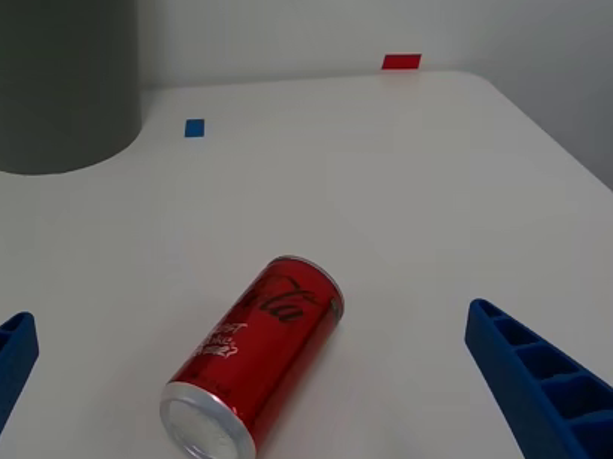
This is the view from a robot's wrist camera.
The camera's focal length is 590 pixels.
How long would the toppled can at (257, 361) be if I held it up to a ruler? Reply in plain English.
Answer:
The longest side of the toppled can at (257, 361) is approximately 11.5 cm.
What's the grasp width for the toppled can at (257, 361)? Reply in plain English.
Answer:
The toppled can at (257, 361) measures 4.7 cm across.
